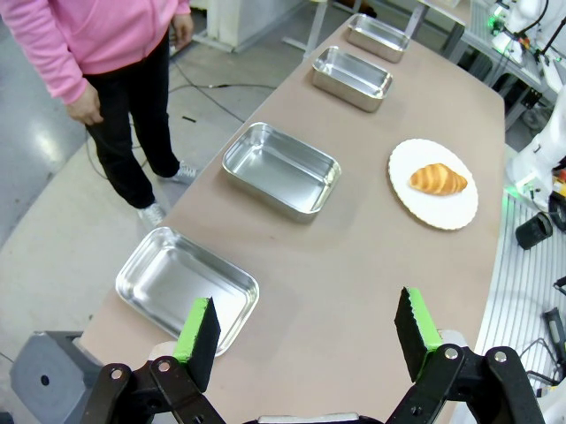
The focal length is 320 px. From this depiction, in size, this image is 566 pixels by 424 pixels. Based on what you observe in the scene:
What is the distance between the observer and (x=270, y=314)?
1.554 ft

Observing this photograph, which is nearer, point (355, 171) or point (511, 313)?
point (355, 171)

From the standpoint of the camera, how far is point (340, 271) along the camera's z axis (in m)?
0.52

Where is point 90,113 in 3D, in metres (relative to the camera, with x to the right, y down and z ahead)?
(-0.464, -0.249, 0.651)

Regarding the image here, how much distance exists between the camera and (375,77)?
2.402 ft

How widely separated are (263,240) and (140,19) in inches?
23.12

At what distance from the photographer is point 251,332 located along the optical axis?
1.497ft

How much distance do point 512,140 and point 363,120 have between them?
86.22 inches

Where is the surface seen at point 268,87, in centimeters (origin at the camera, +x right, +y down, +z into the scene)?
(-9.5, -84.3, 196.8)

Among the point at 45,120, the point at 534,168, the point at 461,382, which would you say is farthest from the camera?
the point at 45,120

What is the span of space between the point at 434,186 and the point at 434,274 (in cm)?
17.6

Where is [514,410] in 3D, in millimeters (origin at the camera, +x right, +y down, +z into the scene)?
(66, 55, 61)

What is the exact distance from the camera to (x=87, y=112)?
0.64 m

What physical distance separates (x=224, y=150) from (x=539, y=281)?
971 millimetres

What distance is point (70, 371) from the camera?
0.71 meters

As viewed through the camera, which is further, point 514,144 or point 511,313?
point 514,144

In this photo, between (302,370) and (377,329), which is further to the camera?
(377,329)

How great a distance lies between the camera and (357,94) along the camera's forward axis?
670 mm

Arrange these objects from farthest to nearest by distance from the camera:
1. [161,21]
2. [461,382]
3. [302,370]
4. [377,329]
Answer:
[161,21], [377,329], [302,370], [461,382]

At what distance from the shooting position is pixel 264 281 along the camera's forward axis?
0.49 m

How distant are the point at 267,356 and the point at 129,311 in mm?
221

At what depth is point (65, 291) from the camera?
1270mm

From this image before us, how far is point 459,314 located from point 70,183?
1.85 m
